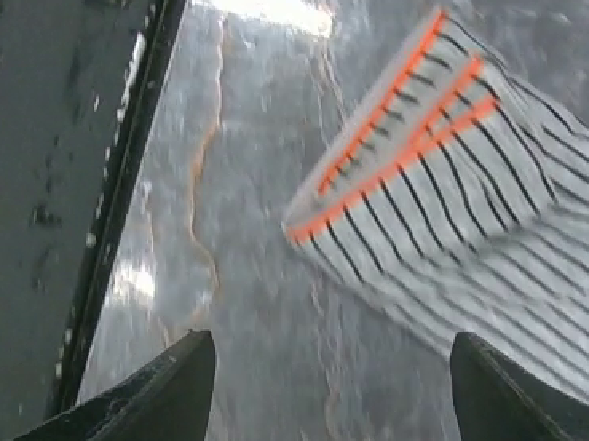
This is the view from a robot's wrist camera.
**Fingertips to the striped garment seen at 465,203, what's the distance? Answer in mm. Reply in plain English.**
Distance from the claw tips to the striped garment seen at 465,203 is estimated at 85 millimeters.

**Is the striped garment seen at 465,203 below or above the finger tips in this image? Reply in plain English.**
In the image, the striped garment seen at 465,203 is above the finger tips.

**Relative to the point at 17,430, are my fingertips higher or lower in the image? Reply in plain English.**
The fingertips are higher in the image.

